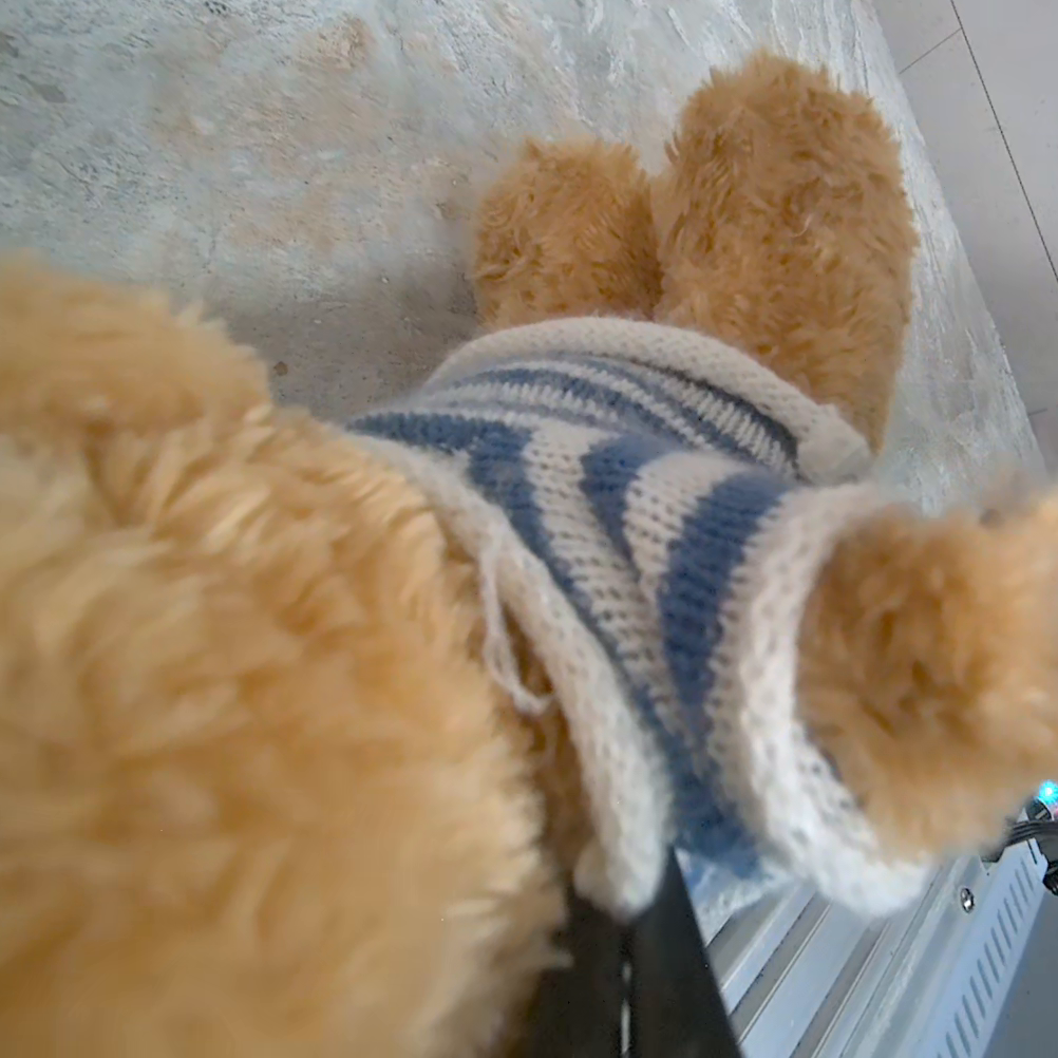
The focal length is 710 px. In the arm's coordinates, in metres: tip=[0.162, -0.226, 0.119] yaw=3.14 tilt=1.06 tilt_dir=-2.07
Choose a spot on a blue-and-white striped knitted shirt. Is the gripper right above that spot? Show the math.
Blue-and-white striped knitted shirt: pixel (648, 492)
Spot straight below the gripper: (617, 875)
Gap right in the picture ≈ -0.016 m, after correcting for the viewing angle (in raw pixels, the point is right of the landing spot)
Gap up in the picture ≈ 0.040 m
Picture right, in the arm's axes = (cos(yaw), sin(yaw)) = (cos(3.14), sin(3.14)) = (-1.000, 0.002)
Picture up, in the arm's axes = (-sin(yaw), cos(yaw)) = (-0.002, -1.000)
Move = gap right × picture right + gap up × picture up = -0.016 × (-1.000, 0.002) + 0.040 × (-0.002, -1.000) = (0.016, -0.040) m
Goal = tip + move = (0.162, -0.226) + (0.016, -0.040) = (0.178, -0.266) m
Distance to move = √(0.016² + (-0.040)²) = 0.043 m
Lined up (within 0.02 m)? 0.043 ≥ 0.02, so no
